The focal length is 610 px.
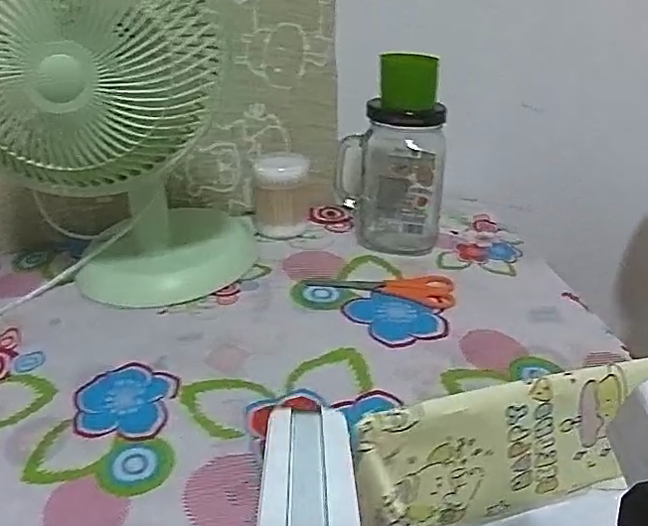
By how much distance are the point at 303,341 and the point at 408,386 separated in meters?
0.090

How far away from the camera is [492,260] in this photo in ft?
1.900

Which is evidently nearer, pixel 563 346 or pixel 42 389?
pixel 42 389

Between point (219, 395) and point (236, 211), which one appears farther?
point (236, 211)

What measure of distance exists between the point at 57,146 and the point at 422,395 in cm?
30.7

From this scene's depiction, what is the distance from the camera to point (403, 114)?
529 mm

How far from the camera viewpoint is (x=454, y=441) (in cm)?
25.1

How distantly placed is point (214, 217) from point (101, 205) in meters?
0.130

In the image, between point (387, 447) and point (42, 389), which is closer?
point (387, 447)

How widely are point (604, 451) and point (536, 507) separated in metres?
0.048

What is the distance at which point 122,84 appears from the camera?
380 mm

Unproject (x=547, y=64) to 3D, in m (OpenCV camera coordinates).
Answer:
(0.263, -0.254, 0.680)

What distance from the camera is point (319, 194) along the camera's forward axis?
2.263 feet

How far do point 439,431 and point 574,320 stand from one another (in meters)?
0.297

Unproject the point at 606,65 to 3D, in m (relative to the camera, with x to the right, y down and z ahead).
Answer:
(0.350, -0.270, 0.693)

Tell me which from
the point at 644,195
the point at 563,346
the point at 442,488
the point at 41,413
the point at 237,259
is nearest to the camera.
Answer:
the point at 442,488

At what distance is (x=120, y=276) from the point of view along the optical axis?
1.688ft

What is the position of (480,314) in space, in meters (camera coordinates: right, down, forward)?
(0.128, 0.039, 0.492)

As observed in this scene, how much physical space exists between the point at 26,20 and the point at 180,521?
1.104ft

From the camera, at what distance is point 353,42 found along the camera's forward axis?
0.626 m

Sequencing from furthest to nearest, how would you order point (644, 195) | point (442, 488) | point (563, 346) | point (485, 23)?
point (644, 195), point (485, 23), point (563, 346), point (442, 488)

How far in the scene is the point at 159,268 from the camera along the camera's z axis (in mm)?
521

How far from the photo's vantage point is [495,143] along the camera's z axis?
0.714 meters
